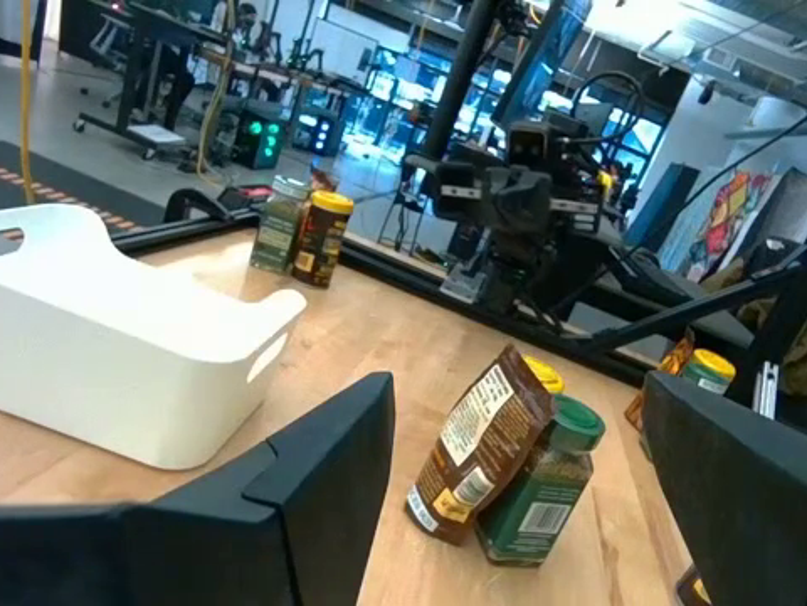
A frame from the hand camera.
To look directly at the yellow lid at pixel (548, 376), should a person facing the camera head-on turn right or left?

Left

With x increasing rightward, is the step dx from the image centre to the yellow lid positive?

Yes

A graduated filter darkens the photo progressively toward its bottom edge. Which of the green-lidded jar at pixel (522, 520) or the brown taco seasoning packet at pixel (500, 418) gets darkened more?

The green-lidded jar

